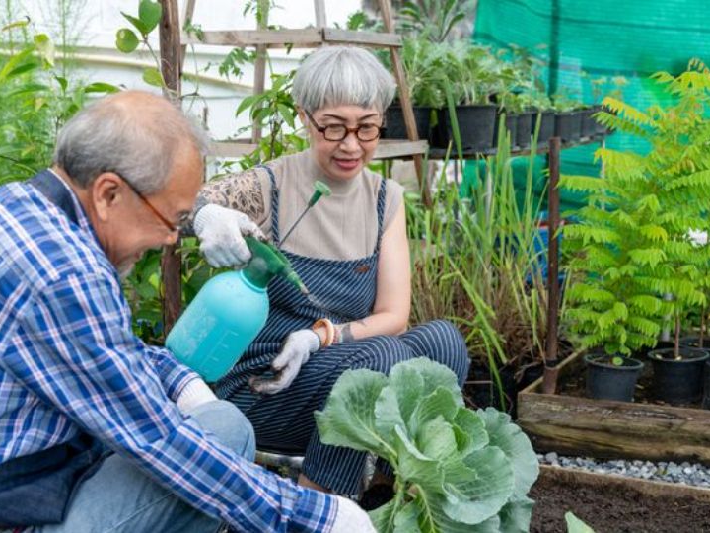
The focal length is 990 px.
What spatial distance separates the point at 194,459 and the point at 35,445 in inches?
10.9

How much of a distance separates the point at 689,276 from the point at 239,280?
6.37ft

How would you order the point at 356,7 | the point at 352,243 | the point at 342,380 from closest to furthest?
the point at 342,380, the point at 352,243, the point at 356,7

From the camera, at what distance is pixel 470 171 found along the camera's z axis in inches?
264

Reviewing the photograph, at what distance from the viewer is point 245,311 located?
87.1 inches

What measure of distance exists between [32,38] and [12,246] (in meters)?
3.27

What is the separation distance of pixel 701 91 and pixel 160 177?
8.32ft

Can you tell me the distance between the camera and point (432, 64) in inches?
192

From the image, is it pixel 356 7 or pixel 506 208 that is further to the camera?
pixel 356 7

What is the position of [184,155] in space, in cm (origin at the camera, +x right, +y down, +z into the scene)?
(-30, -20, 174)

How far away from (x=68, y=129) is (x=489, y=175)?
267cm

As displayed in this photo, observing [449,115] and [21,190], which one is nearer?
[21,190]

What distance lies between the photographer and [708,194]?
3539 millimetres

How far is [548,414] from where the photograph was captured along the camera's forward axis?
349 centimetres

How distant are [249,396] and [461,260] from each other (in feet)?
5.12

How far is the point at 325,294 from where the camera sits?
289 cm

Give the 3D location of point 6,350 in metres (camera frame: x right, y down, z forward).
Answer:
(-0.56, 0.14, 1.58)

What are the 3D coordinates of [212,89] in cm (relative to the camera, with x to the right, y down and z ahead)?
(-82, -102, 570)

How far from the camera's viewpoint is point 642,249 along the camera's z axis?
11.6ft

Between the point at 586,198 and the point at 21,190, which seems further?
the point at 586,198

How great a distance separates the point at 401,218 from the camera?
3.09m

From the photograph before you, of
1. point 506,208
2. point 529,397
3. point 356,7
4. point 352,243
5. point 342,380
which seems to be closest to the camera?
point 342,380

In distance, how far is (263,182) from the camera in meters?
2.88
